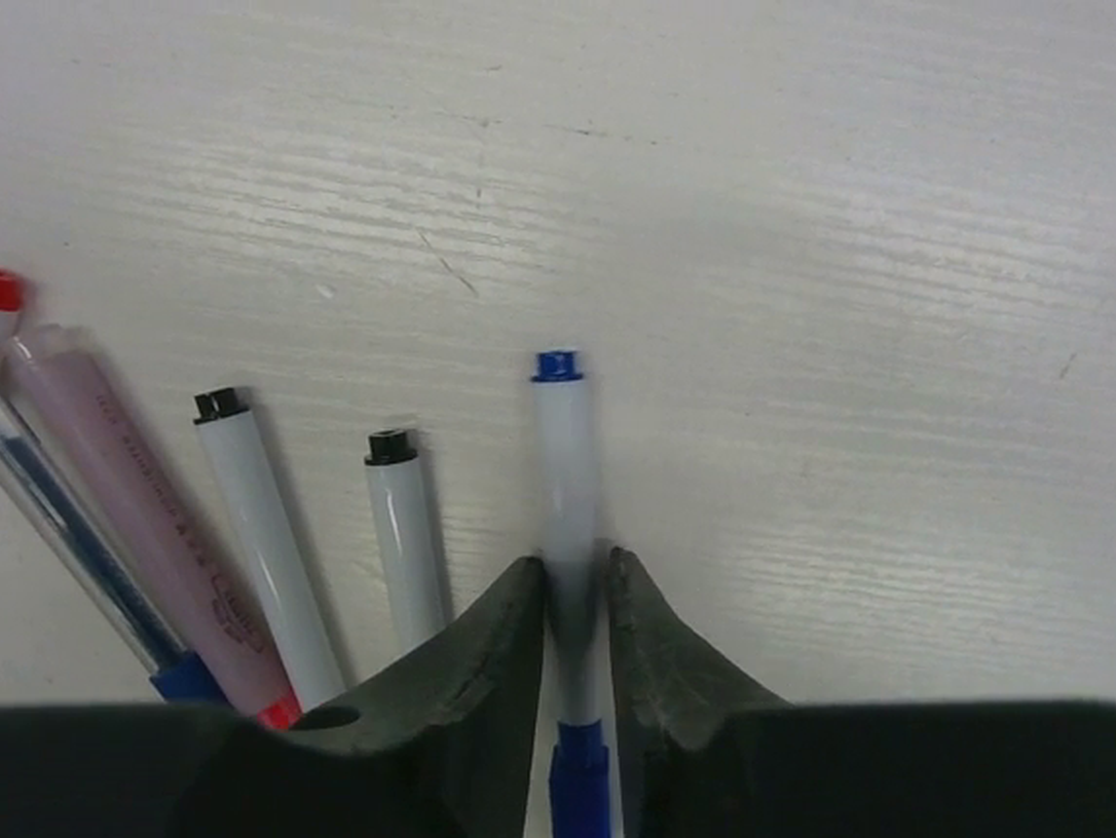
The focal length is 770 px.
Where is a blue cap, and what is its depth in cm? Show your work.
Location: (581, 759)
Edges: (549, 802), (608, 800)
Span in the image = sqrt((608 - 549)**2 + (802 - 800)**2) = 59 px
Physical span ~ 1.2 cm
Depth = focal length * physical span / span in the image = 770 * 1.2 / 59 = 15.7 cm
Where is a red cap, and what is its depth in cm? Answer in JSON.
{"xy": [0, 291], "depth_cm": 13.3}
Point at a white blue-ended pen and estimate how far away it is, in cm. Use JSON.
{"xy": [563, 400], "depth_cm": 13.8}
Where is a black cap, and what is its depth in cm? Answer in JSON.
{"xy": [217, 404], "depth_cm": 13.7}
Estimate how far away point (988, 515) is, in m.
0.15
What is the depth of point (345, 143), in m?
0.13
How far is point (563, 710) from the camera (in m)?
0.15
